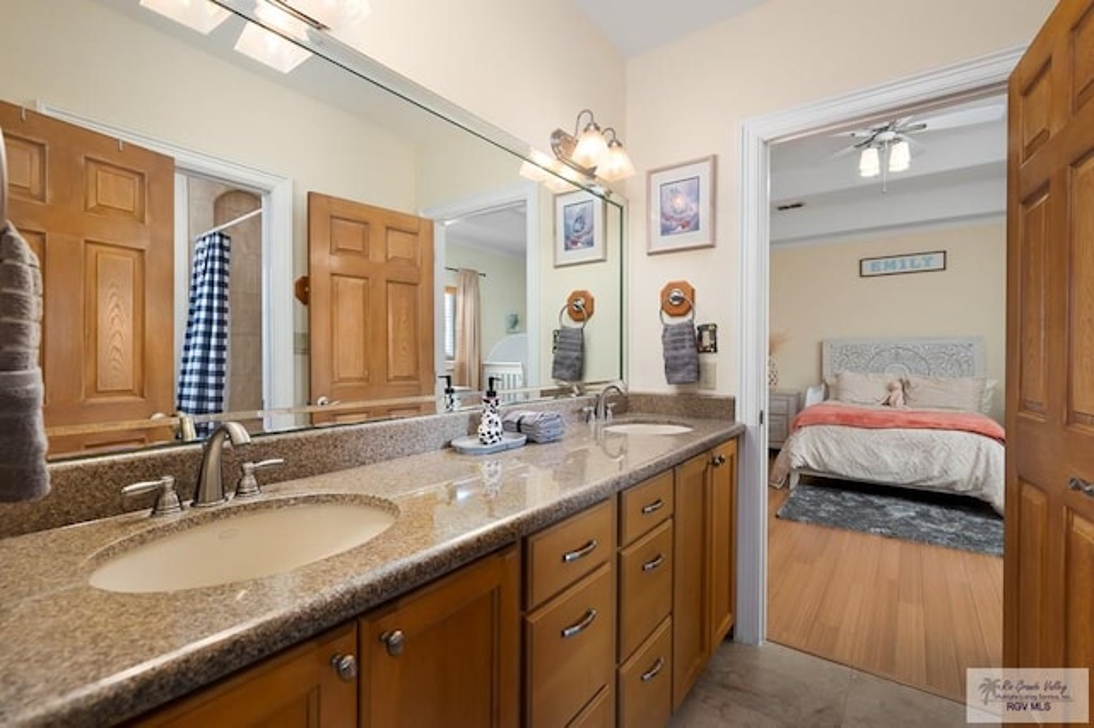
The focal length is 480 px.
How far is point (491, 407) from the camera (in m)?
1.48
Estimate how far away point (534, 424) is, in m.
1.63
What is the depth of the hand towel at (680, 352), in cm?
212.9
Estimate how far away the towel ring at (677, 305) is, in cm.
216.6
